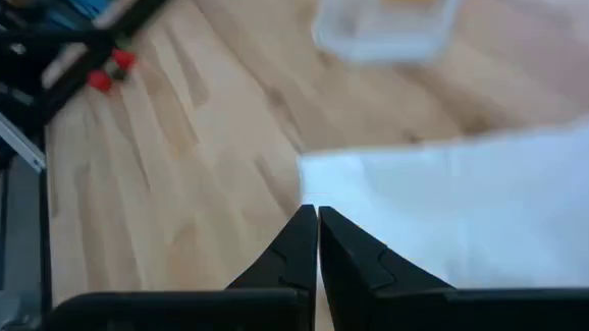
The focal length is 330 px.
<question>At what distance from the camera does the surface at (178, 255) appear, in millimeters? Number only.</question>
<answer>345</answer>
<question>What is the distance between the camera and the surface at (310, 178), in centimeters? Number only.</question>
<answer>26.4</answer>
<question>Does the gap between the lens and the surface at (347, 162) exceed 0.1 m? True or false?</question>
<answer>true</answer>
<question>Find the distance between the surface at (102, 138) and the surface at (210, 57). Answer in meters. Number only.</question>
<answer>0.217</answer>
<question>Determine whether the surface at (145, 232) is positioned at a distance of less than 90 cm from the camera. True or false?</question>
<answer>true</answer>
